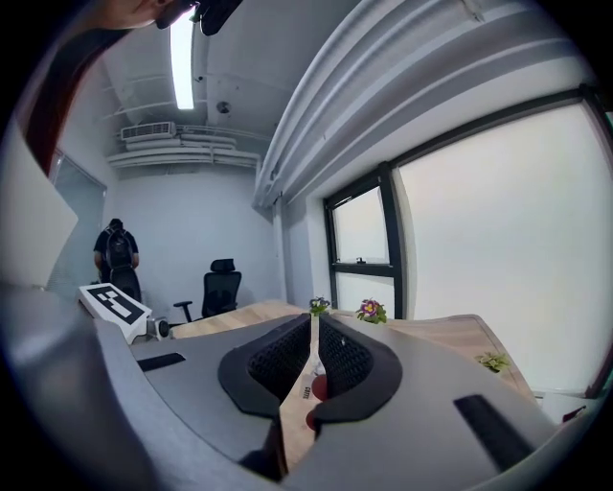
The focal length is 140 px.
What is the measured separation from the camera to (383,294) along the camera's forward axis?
1.199 m

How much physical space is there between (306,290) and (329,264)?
467 millimetres

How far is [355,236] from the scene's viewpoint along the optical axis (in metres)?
1.484

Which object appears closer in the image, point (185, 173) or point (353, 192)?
point (353, 192)

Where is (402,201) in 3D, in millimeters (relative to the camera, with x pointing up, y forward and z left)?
(328, 1000, -705)

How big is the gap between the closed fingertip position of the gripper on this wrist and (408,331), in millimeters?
638

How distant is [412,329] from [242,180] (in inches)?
115.56

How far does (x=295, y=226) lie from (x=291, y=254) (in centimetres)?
45.6

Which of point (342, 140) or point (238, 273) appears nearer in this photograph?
point (342, 140)

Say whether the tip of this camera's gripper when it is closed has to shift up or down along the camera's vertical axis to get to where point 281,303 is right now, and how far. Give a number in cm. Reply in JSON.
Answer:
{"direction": "down", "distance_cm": 39.7}

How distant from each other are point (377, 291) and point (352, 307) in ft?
1.486

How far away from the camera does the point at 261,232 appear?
2.464 metres

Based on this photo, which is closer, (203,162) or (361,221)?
(361,221)

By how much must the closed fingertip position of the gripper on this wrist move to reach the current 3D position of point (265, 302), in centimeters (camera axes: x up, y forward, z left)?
(-41.6, 97.5, 36.3)

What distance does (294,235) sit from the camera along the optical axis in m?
2.107

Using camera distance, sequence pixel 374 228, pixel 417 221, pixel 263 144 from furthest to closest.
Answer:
pixel 263 144 → pixel 374 228 → pixel 417 221

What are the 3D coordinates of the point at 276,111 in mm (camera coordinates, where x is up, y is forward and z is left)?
(2043, 1747, 555)

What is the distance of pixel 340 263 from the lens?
1.707 metres

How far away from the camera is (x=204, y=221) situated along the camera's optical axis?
79.65 inches

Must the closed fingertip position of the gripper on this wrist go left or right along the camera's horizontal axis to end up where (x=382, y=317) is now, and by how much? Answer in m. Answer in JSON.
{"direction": "right", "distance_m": 0.280}

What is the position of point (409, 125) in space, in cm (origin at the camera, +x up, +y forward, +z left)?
(69.0, 60.4, -56.5)

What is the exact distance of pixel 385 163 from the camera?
3.353 ft

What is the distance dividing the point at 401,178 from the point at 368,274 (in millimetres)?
894

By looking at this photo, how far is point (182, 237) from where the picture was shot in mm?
1829

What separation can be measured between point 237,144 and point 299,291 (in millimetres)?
2582

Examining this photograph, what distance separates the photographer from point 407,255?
0.996 m

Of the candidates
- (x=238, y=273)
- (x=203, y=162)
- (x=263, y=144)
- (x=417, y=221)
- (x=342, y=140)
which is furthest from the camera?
(x=263, y=144)
